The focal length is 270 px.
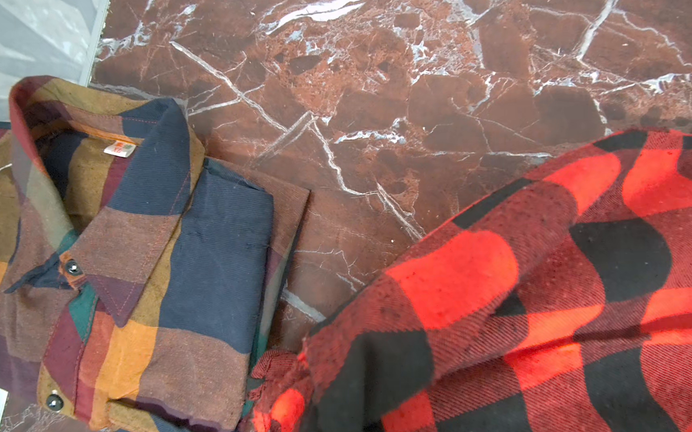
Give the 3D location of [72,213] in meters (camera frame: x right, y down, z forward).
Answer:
(-0.217, -0.001, 0.216)

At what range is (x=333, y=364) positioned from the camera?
3.40 inches

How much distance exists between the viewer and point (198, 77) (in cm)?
24.4

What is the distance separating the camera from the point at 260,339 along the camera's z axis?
0.634 feet

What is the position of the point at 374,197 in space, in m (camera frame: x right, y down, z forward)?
(0.022, -0.013, 0.209)

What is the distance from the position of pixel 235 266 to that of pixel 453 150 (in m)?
0.175

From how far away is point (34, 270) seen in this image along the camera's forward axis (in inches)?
8.08

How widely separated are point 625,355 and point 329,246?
18.8 centimetres

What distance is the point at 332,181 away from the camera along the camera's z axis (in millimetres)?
216

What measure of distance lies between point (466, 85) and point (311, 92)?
0.401 ft

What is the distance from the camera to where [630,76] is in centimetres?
19.2

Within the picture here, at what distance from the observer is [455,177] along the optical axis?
203 mm

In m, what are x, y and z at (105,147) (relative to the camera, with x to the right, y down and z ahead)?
(-0.198, -0.052, 0.225)

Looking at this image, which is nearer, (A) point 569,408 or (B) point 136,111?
(A) point 569,408

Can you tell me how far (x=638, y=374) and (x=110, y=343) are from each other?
339mm

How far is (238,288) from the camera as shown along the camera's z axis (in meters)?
0.183

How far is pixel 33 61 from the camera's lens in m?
0.283

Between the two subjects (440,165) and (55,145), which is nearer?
(440,165)

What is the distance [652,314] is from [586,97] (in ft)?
0.456

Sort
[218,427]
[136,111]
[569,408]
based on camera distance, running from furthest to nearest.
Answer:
1. [136,111]
2. [218,427]
3. [569,408]

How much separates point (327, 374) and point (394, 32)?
235 mm

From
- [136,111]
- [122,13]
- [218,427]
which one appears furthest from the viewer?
[122,13]

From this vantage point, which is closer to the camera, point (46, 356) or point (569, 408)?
point (569, 408)
